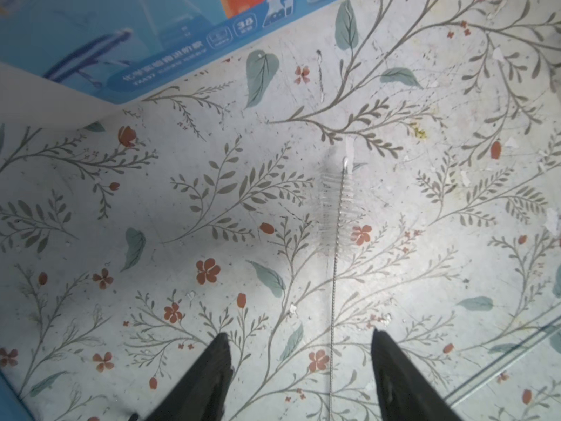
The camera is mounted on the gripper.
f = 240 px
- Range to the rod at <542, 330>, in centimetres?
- 15.2 centimetres
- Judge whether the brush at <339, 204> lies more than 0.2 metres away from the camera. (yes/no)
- No
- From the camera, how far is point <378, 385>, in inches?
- 3.3 inches
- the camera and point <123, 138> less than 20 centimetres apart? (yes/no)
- Yes
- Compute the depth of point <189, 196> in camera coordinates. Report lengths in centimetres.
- 15.8 centimetres
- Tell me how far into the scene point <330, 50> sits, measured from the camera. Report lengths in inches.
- 5.7 inches
